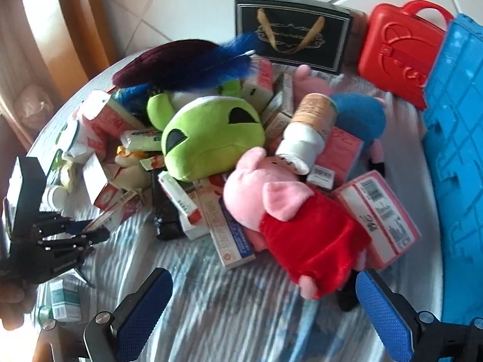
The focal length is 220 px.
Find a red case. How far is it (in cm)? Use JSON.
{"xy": [402, 43], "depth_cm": 32.4}
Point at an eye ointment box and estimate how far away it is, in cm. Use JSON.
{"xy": [366, 196], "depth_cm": 25.9}
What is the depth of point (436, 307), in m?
0.230
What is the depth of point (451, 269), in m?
0.229
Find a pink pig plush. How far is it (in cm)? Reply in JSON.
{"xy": [310, 234], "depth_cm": 20.4}
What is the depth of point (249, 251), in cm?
25.8
